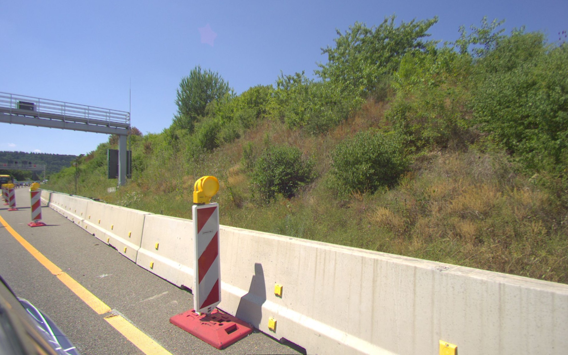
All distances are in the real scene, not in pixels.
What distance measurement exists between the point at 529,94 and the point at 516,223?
4000 mm

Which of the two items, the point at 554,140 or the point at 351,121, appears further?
the point at 351,121

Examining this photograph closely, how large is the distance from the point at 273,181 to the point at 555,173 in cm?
734

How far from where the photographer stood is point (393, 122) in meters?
11.5

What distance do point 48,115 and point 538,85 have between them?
27286 mm

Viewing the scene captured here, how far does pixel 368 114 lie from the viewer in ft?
41.0

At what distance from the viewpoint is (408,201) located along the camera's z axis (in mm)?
6347

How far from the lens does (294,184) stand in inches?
424

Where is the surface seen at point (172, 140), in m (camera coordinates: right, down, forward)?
(-11.15, -3.69, 30.67)

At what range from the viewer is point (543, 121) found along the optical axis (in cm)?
639

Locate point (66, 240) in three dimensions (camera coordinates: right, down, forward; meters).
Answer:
(-5.67, 1.67, 7.86)

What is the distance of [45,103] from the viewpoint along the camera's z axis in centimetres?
2211

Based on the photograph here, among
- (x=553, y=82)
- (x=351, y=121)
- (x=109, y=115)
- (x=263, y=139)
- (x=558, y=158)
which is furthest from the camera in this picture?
(x=109, y=115)

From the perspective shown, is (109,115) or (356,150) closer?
(356,150)

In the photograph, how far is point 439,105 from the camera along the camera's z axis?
9.72 meters

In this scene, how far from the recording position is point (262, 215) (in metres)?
9.33

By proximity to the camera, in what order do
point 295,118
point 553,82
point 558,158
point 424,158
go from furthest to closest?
point 295,118 > point 424,158 > point 553,82 > point 558,158

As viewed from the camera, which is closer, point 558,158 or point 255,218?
point 558,158

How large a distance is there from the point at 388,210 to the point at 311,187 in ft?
11.9

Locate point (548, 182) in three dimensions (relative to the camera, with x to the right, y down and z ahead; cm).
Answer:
(509, 11, 560)

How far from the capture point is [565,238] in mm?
4982

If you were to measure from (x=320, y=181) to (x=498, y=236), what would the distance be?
498cm

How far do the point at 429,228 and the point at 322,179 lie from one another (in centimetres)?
394
